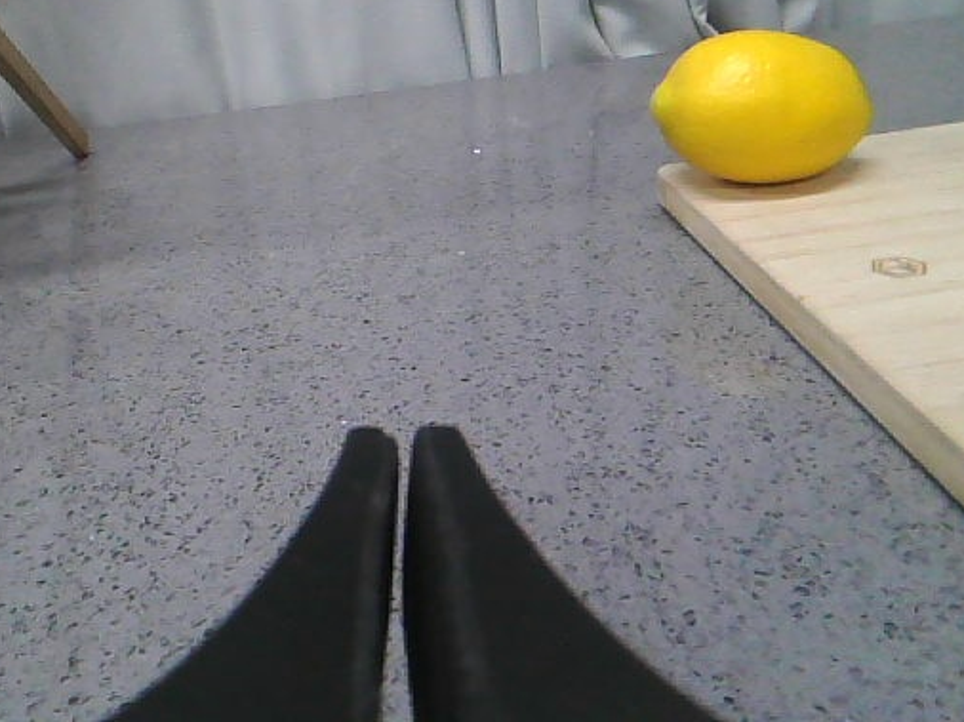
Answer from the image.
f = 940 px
- With the gripper opened to 3 centimeters, will the lemon located at column 757, row 103 fit between the fingers?
= no
- Quick one: depth of the lemon located at column 757, row 103 (centimeters)? Just the number.
= 37.1
